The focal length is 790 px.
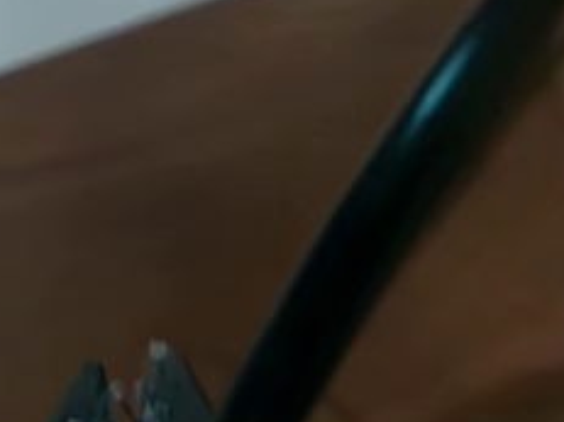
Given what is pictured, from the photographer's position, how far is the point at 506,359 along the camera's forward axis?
0.466 m

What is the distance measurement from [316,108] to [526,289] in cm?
16.9

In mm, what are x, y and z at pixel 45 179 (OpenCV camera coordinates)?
(-152, -20, 493)

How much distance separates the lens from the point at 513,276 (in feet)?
1.624

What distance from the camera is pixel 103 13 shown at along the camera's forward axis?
548mm

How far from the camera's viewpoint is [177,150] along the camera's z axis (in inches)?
20.39

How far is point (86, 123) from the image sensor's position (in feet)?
1.709

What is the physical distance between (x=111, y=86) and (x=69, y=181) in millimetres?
85

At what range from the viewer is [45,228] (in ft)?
1.555

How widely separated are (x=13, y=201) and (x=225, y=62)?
18.3cm

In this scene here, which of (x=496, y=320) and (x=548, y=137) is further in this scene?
(x=548, y=137)

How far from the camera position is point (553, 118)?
564mm

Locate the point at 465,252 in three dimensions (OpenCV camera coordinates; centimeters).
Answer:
(10.3, 2.3, 49.9)

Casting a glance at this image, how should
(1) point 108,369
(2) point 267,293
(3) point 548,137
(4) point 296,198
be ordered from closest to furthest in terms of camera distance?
(1) point 108,369, (2) point 267,293, (4) point 296,198, (3) point 548,137

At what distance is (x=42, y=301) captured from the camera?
1.470 feet

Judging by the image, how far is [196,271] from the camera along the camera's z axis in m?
0.472

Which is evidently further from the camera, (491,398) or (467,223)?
(467,223)

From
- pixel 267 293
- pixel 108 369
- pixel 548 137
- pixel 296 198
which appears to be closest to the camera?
pixel 108 369

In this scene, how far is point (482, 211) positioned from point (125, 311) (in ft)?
0.737

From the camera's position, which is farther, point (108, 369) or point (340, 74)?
point (340, 74)

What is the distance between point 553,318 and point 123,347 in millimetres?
238

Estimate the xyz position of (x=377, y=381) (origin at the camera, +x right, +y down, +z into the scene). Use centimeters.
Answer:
(4.7, 9.0, 45.0)

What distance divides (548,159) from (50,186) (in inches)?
12.43
